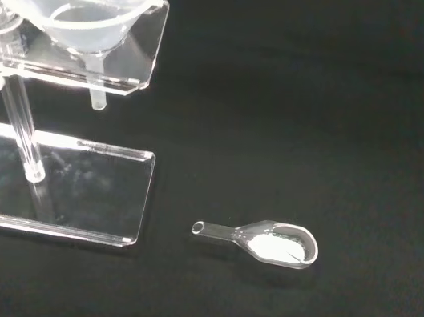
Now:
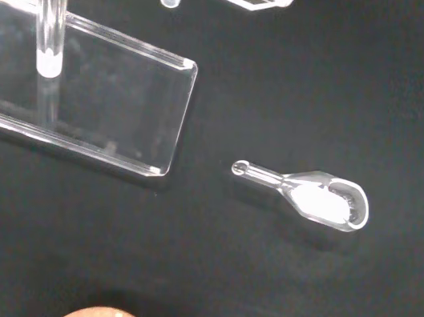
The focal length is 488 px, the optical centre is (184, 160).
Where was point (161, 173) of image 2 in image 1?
[131, 242]
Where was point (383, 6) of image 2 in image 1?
[309, 85]
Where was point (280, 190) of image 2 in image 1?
[235, 241]
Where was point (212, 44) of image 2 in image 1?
[167, 137]
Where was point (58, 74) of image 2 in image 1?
[43, 178]
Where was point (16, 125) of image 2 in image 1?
[12, 222]
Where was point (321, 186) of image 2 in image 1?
[268, 232]
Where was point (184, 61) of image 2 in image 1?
[145, 153]
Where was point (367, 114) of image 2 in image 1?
[308, 169]
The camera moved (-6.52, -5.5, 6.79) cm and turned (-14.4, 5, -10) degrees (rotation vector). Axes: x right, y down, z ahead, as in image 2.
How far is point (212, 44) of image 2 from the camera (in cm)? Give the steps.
Match in image 1: (167, 137)
Lens distortion: small
Without the rotation = (167, 137) rotated by (14.4, -5, 10) degrees = (138, 3)
Disparity in x = 138 − 212 = -74 px
Pixels from centre = 138 − 184 = -46 px
Depth = (focal length × move right − pixels from centre × move ahead) / disparity = (488 × (-6.52) − (-46) × 6.79) / (-74) = (-3181.76 − (-312.34)) / (-74) = -2869.42 / (-74) = 38.8 cm
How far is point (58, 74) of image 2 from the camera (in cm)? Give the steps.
Match in image 1: (43, 178)
Lens distortion: small
Without the rotation = (43, 178) rotated by (14.4, -5, 10) degrees = (1, 22)
Disparity in x = 1 − 58 = -57 px
Pixels from centre = 1 − 184 = -183 px
Depth = (focal length × move right − pixels from centre × move ahead) / disparity = (488 × (-6.52) − (-183) × 6.79) / (-57) = (-3181.76 − (-1242.57)) / (-57) = -1939.19 / (-57) = 34.0 cm
